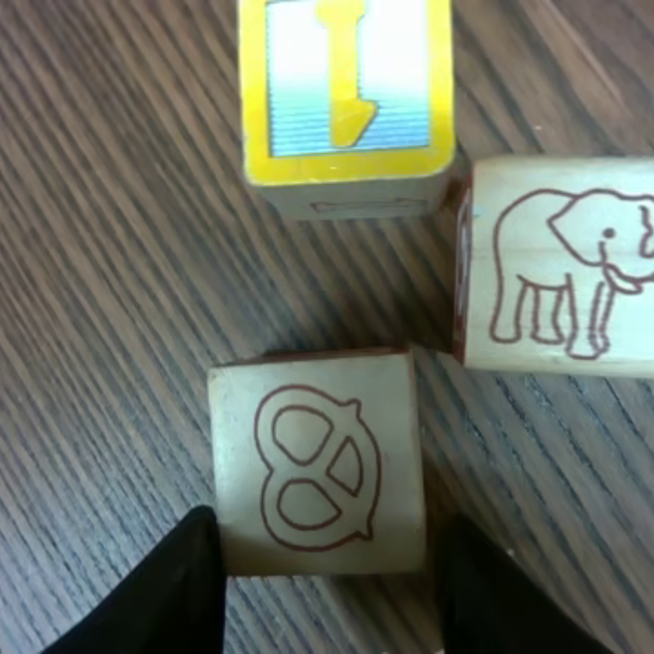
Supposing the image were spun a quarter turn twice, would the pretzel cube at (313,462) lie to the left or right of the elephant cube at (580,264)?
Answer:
Right
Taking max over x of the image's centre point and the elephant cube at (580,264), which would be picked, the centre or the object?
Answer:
The object
